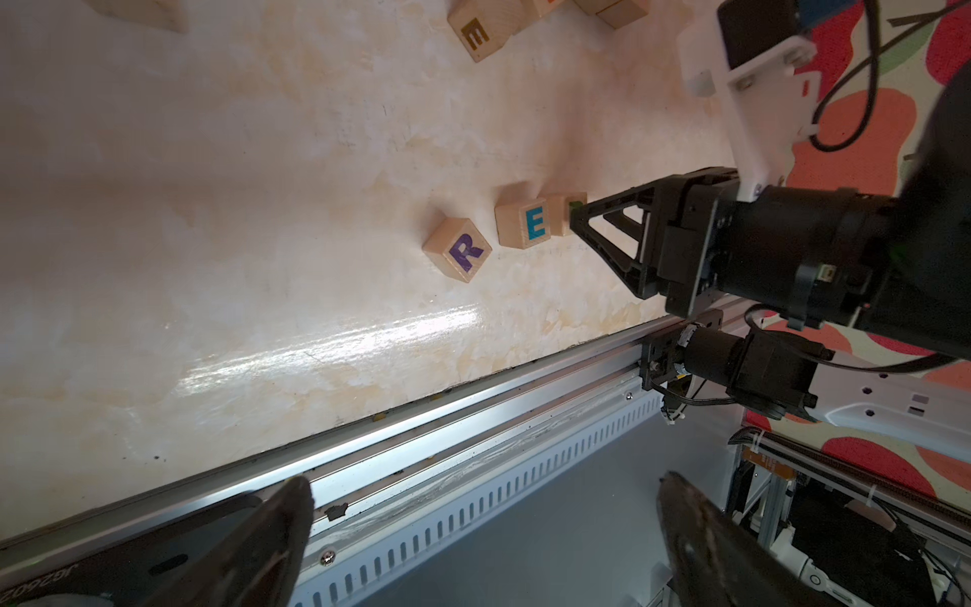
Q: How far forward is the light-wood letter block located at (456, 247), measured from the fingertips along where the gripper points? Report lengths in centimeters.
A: 14.3
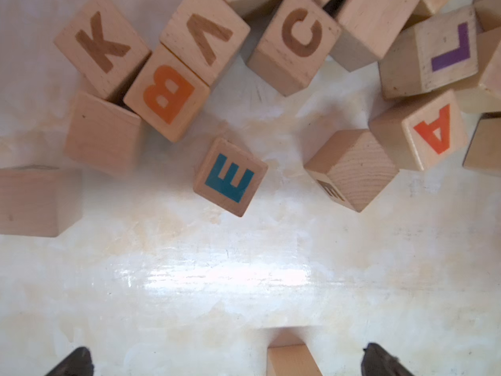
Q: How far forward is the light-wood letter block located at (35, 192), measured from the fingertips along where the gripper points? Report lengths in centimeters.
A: 5.4
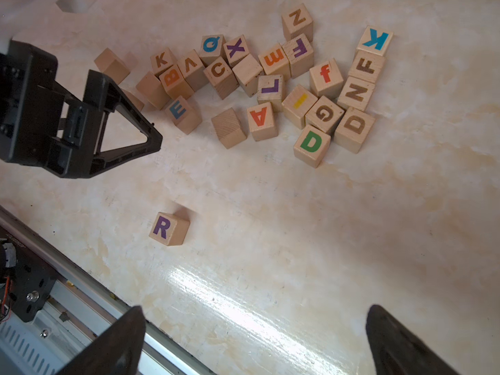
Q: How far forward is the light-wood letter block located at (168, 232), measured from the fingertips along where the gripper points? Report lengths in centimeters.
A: 15.4
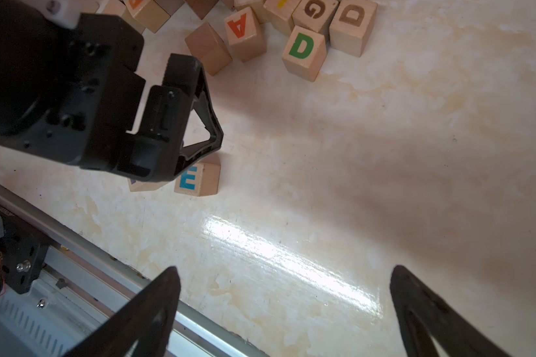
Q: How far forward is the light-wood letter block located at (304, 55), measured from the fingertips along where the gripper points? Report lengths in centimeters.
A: 14.3
